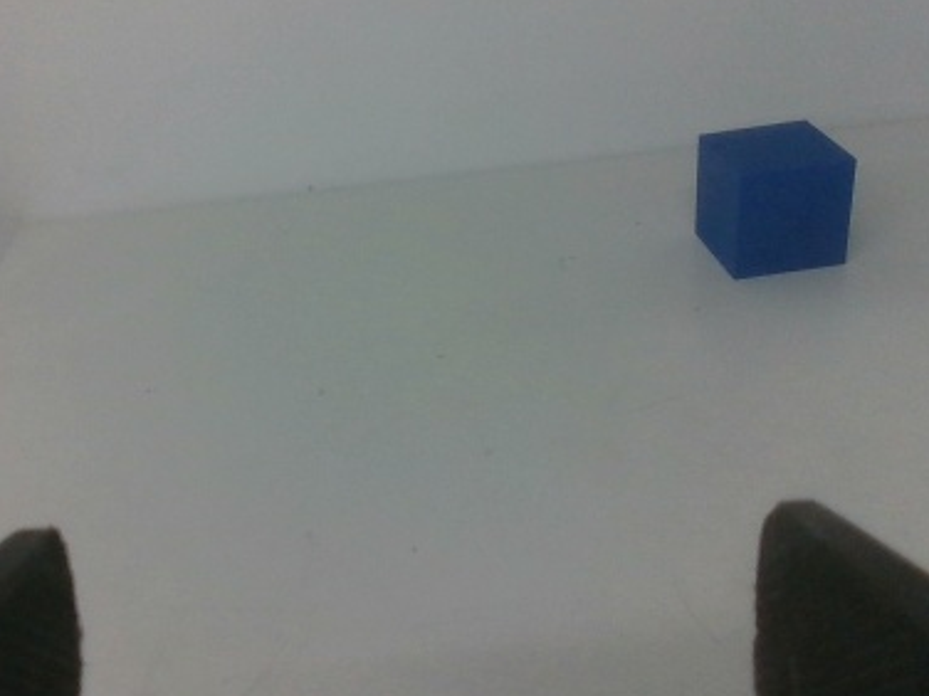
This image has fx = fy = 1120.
object width the blue cube (cm): 7
camera-to-blue cube distance (cm): 48
